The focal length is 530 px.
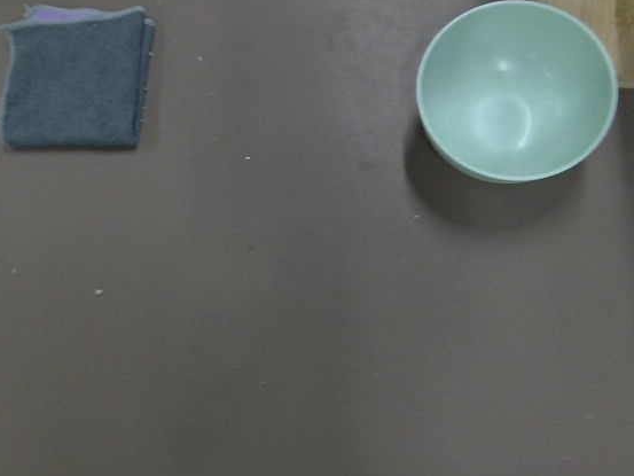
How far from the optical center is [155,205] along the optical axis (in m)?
0.44

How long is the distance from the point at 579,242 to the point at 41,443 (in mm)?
441

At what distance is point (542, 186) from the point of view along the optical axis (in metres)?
0.41

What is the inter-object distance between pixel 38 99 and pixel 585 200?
1.512ft

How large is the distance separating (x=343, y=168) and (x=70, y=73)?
0.26m

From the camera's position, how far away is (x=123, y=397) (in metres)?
0.41

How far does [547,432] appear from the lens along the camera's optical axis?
377 mm

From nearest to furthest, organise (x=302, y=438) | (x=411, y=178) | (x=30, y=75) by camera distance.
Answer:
(x=302, y=438) < (x=411, y=178) < (x=30, y=75)

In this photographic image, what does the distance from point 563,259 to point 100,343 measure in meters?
0.36

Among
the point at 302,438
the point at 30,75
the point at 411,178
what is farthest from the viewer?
the point at 30,75

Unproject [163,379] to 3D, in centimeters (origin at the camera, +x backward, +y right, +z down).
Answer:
(-40.9, -11.9, 11.0)

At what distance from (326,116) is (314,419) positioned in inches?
9.46

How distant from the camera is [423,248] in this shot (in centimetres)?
41.1

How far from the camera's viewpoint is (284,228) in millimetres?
424

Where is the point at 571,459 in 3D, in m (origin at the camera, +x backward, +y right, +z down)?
(-0.373, 0.178, 0.155)

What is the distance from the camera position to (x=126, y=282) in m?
0.43

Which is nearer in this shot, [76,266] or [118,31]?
[76,266]

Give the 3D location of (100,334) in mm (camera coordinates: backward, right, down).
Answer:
(-420, -173, 77)

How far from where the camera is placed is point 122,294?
0.42 m

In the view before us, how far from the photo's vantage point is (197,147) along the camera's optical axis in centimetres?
44.5

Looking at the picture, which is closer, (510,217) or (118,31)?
(510,217)

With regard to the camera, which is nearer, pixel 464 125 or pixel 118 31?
pixel 464 125

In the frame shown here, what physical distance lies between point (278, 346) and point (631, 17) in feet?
1.27
